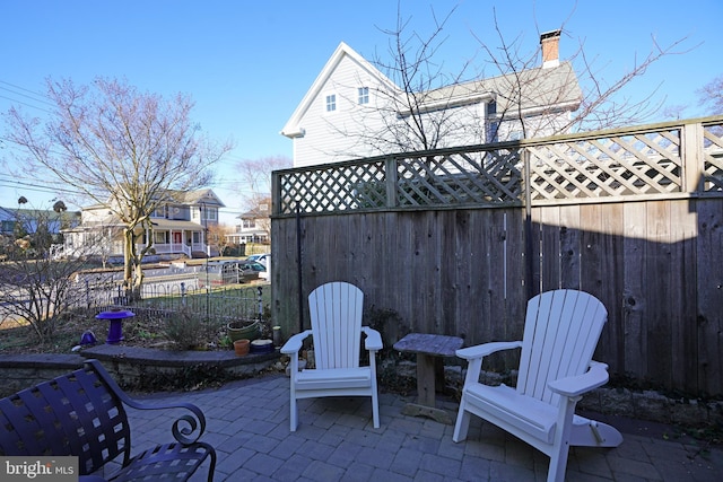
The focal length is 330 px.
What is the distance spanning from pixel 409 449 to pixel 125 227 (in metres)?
8.45

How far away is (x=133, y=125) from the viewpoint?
8016 millimetres

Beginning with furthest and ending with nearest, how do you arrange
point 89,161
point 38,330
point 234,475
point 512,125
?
point 89,161 > point 512,125 > point 38,330 > point 234,475

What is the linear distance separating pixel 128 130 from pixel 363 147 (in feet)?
18.7

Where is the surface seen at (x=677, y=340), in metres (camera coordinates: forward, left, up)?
(2.53, -2.43, -0.77)

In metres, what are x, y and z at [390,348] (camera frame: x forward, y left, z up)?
(3.39, -0.30, -1.11)

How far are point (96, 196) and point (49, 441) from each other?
8892 mm

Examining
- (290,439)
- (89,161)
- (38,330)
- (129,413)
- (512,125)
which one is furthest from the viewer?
(89,161)

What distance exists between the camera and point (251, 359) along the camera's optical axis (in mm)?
3486

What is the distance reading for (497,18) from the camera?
4098 millimetres

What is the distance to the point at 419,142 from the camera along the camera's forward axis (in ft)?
18.0

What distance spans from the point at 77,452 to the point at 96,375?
0.35 m

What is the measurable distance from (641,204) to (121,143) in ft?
32.1

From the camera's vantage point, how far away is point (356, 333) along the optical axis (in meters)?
2.95

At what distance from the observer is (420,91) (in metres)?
4.74

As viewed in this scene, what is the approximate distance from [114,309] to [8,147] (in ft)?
19.8

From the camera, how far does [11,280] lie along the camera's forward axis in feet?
14.5

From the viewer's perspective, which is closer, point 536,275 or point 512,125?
point 536,275

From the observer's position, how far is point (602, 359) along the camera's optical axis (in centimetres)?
273

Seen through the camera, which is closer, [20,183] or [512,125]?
[512,125]

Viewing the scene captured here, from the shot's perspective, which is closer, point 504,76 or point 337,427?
point 337,427

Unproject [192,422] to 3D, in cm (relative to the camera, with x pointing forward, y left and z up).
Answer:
(167, 86, -93)

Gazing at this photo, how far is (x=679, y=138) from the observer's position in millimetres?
2553
